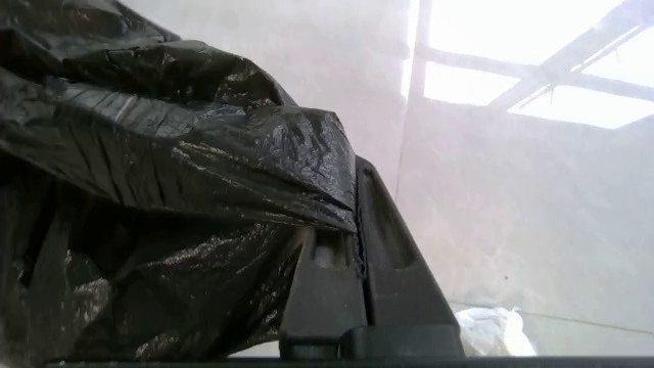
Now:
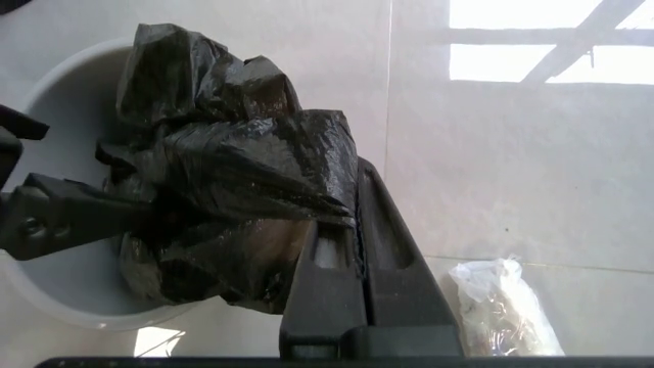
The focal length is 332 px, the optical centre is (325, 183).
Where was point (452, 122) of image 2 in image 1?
[464, 163]
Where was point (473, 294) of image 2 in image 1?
[478, 346]
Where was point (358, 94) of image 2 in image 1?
[374, 122]
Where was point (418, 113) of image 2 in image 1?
[432, 150]
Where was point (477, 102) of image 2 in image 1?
[490, 147]
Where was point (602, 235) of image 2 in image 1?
[590, 290]
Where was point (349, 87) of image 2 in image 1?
[366, 113]
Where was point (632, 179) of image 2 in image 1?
[619, 239]
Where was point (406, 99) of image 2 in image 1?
[422, 134]
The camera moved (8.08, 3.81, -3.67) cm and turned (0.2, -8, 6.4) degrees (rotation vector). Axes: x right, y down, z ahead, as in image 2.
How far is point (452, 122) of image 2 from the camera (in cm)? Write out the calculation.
Match in image 1: (464, 163)
Lens distortion: small
With the camera's turn undone = (464, 163) rotated by (-0.2, 8, -6.4) degrees = (519, 144)
Disparity in x = 519 - 452 = 67 px
Pixels from centre = 519 - 325 = 194 px
Depth = (focal length * move right - pixels from centre * move ahead) / disparity = (332 * 8.08 - 194 * (-3.67)) / 67 = (2682.56 - (-711.98)) / 67 = 3394.54 / 67 = 50.7 cm
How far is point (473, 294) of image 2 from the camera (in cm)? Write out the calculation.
Match in image 1: (478, 346)
Lens distortion: small
With the camera's turn undone = (478, 346) rotated by (-0.2, 8, -6.4) degrees = (558, 339)
Disparity in x = 558 - 473 = 85 px
Pixels from centre = 558 - 325 = 233 px
Depth = (focal length * move right - pixels from centre * move ahead) / disparity = (332 * 8.08 - 233 * (-3.67)) / 85 = (2682.56 - (-855.11)) / 85 = 3537.67 / 85 = 41.6 cm
